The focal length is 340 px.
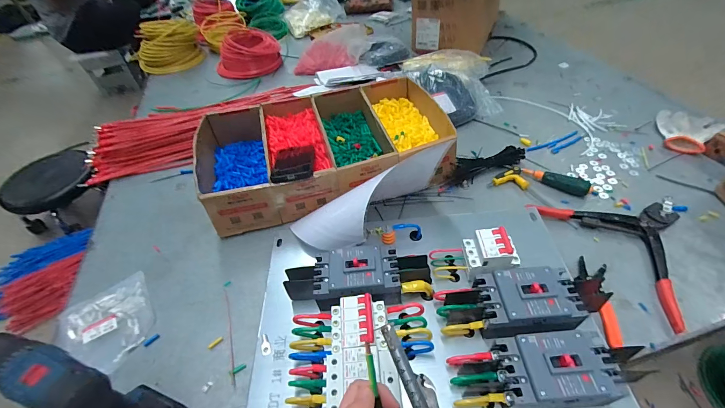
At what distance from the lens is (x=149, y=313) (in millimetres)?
576

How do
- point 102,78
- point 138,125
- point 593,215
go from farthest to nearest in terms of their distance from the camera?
1. point 102,78
2. point 138,125
3. point 593,215

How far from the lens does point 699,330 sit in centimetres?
50.4

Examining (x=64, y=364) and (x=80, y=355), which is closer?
(x=64, y=364)

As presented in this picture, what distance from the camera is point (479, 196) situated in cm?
73.0

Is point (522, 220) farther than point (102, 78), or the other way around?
point (102, 78)

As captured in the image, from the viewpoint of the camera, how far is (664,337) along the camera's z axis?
49.7 cm

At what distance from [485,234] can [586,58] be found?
1.00 meters

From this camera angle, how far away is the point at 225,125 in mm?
852

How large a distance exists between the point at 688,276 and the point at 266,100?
1.05 metres

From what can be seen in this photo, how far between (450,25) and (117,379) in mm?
1277

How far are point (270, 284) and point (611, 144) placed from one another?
0.85 meters

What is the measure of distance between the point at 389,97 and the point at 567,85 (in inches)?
22.95

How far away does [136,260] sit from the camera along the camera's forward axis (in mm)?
666

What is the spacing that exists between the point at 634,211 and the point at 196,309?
0.84 metres

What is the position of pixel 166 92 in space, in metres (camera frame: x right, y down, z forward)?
(-0.692, -0.393, 1.207)

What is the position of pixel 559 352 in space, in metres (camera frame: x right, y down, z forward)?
(0.239, 0.180, 0.414)

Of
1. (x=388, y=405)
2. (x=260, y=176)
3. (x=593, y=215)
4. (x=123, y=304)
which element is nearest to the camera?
(x=388, y=405)

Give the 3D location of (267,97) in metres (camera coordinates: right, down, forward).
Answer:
(-0.290, -0.324, 1.045)

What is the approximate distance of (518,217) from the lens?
2.124 feet

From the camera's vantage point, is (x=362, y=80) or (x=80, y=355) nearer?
(x=80, y=355)

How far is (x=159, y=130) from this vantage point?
0.95m

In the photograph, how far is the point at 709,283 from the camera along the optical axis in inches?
22.19
